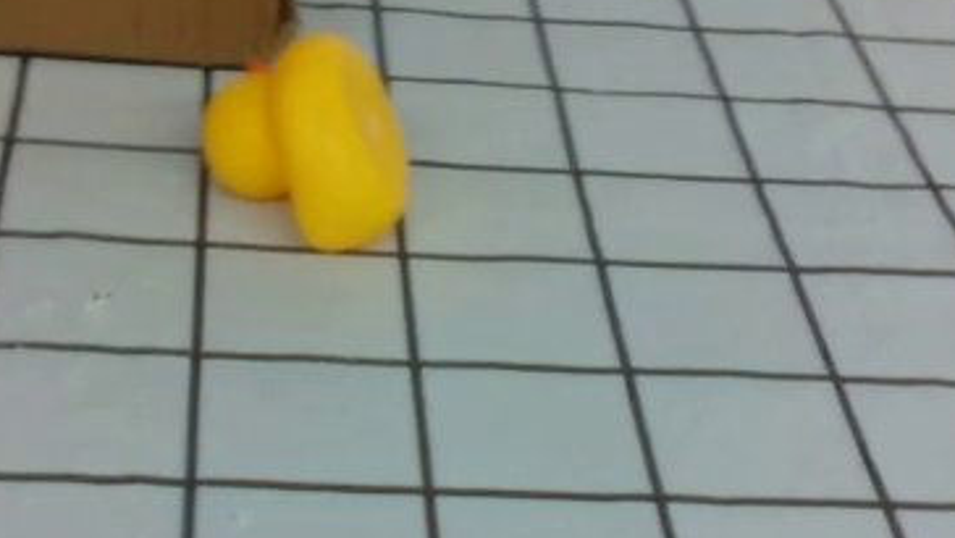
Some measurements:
Operator: the depth at the yellow rubber duck, in cm? Leave out the unit.
Robot: 34.9
Operator: gripper aperture needed for the yellow rubber duck, in cm? Leave out the unit.
Robot: 4.1
